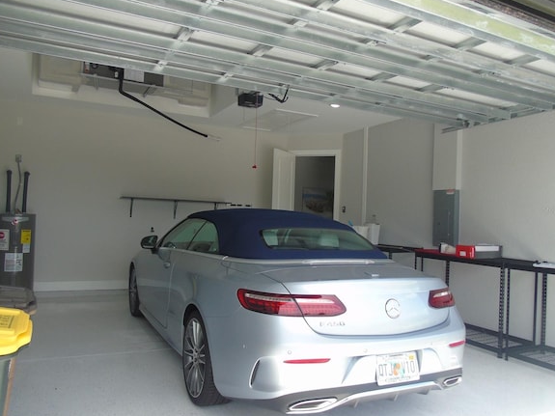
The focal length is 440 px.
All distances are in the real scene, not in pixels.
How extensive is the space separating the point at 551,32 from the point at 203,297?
8.41 feet

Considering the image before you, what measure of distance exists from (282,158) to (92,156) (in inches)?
115

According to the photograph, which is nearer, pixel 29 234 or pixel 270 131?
pixel 29 234

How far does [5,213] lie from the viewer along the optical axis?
5354mm

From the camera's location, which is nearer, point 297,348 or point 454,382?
point 297,348

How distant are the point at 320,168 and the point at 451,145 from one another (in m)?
4.23

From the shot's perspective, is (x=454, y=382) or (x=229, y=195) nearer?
(x=454, y=382)

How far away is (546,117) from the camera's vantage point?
4215 mm

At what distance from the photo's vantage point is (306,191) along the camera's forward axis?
8.80 meters

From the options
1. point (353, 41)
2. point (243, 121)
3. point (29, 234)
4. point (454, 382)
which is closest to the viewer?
point (454, 382)

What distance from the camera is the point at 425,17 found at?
2.38 meters

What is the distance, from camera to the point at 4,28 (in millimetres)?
2700

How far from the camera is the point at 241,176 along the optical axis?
7.35m

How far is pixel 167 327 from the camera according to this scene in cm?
324

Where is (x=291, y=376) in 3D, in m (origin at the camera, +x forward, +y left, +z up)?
(2.01, -0.06, -0.78)

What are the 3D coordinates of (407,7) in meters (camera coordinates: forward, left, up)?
(2.30, -0.68, 1.05)

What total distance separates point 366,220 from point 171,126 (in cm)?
333

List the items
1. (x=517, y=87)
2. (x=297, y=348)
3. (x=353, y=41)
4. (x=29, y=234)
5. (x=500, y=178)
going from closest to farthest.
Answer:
1. (x=297, y=348)
2. (x=353, y=41)
3. (x=517, y=87)
4. (x=500, y=178)
5. (x=29, y=234)

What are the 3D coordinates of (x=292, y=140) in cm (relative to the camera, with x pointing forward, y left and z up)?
(752, -26, 116)

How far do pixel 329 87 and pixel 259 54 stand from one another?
91 cm

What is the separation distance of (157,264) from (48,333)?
4.47 ft

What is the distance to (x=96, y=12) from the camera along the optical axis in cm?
260

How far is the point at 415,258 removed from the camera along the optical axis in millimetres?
5445
